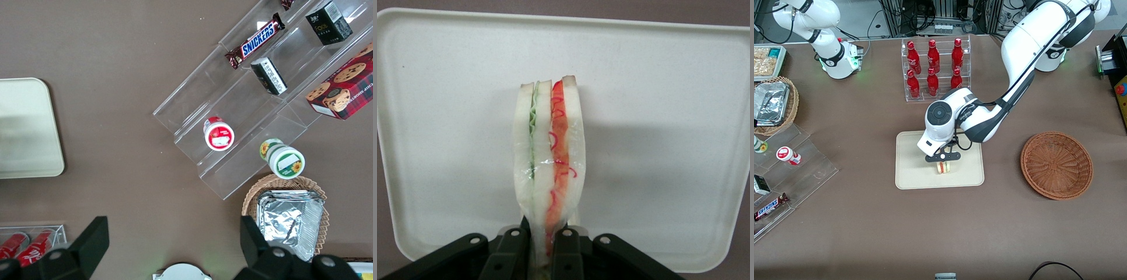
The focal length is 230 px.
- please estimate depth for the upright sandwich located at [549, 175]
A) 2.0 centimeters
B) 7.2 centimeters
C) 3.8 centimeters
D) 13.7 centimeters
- D
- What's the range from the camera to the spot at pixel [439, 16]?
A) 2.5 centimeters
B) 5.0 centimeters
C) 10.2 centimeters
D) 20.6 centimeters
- D
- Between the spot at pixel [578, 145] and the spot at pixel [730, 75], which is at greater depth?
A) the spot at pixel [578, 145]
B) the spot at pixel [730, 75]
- B
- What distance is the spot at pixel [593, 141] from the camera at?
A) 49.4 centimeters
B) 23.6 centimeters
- B
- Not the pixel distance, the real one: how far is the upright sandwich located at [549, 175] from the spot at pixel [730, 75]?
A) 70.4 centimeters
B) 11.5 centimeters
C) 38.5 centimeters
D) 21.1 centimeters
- D
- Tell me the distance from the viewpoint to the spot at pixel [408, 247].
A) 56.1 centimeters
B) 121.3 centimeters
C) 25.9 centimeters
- C
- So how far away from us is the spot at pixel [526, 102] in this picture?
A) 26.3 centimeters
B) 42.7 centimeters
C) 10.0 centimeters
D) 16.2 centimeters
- D
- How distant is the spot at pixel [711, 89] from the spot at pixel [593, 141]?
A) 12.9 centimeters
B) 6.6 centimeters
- A
